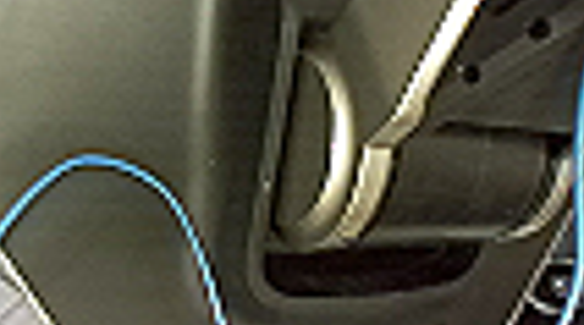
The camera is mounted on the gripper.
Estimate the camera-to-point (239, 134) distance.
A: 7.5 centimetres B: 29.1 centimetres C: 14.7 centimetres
B
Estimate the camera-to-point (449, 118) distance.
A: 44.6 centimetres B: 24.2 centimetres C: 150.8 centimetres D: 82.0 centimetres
B
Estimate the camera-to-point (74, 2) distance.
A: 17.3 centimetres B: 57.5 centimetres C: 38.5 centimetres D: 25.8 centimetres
D
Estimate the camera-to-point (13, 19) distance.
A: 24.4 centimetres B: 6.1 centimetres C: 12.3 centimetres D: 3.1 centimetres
A
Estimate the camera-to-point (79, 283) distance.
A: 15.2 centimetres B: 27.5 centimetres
B
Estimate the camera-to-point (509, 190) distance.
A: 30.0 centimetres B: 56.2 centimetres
A
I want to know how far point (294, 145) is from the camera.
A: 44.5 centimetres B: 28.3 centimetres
B
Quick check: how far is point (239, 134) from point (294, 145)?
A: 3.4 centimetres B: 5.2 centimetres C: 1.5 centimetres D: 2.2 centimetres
A
